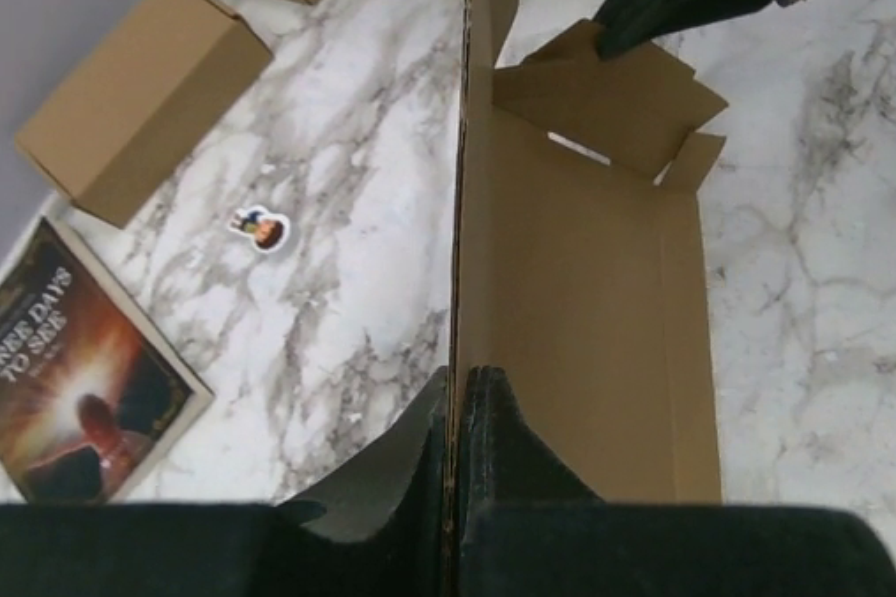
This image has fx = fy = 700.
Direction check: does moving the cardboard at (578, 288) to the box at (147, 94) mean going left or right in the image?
Left.
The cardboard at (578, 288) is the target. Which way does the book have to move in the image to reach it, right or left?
Right.
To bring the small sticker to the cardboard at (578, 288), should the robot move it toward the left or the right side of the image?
Right.
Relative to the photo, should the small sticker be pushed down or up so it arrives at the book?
Down.
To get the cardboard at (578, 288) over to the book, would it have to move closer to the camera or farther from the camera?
Farther.
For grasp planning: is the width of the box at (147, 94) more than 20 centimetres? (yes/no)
No.
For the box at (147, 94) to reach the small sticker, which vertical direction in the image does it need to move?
Down.
